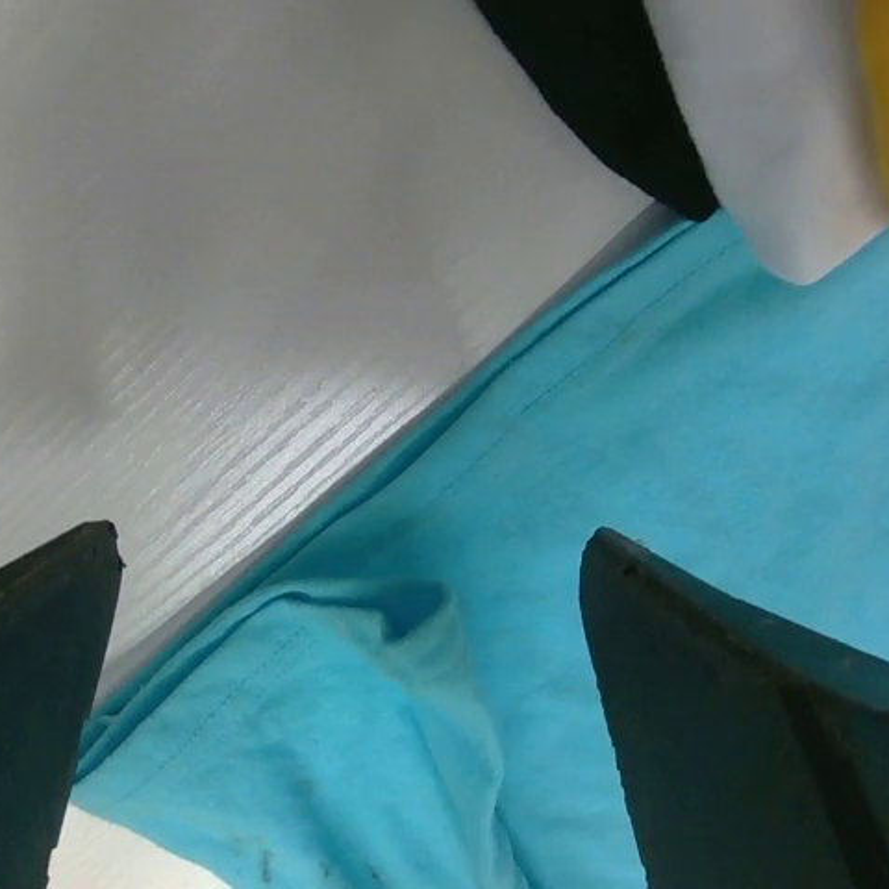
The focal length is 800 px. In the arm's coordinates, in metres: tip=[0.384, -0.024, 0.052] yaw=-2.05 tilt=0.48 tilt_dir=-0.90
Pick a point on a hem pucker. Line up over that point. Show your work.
Hem pucker: pixel (413, 632)
Spot straight below the gripper: (308, 465)
Error right in the picture ≈ 0.028 m
Error up in the picture ≈ -0.051 m
Picture right, in the arm's axes = (cos(yaw), sin(yaw)) = (cos(-2.05), sin(-2.05)) = (-0.461, -0.887)
Picture up, in the arm's axes = (-sin(yaw), cos(yaw)) = (0.887, -0.461)
Move = error right × picture right + error up × picture up = 0.028 × (-0.461, -0.887) + (-0.051) × (0.887, -0.461) = (-0.058, -0.001) m
New position = tip + move = (0.384, -0.024) + (-0.058, -0.001) = (0.326, -0.025) m
Length of the move = √((-0.058)² + (-0.001)²) = 0.058 m
Lined up already (within 0.02 m)? 0.058 ≥ 0.02, so no
